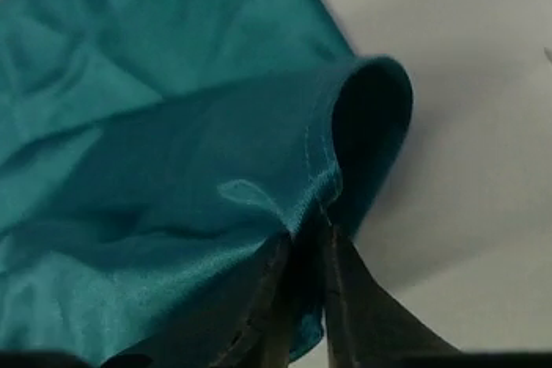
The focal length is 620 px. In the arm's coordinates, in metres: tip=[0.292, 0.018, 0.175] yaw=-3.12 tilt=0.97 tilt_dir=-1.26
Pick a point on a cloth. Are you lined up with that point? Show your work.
Cloth: pixel (52, 176)
Where the gripper would land if lowered vertically: (444, 217)
Gap right in the picture ≈ -0.212 m
Gap up in the picture ≈ 0.022 m
Picture right, in the arm's axes = (cos(yaw), sin(yaw)) = (cos(-3.12), sin(-3.12)) = (-1.000, -0.022)
Picture up, in the arm's axes = (-sin(yaw), cos(yaw)) = (0.022, -1.000)
Move = gap right × picture right + gap up × picture up = -0.212 × (-1.000, -0.022) + 0.022 × (0.022, -1.000) = (0.212, -0.017) m
Goal = tip + move = (0.292, 0.018) + (0.212, -0.017) = (0.504, 0.001) m
Distance to move = √(0.212² + (-0.017)²) = 0.213 m
Lined up (within 0.02 m)? 0.213 ≥ 0.02, so no
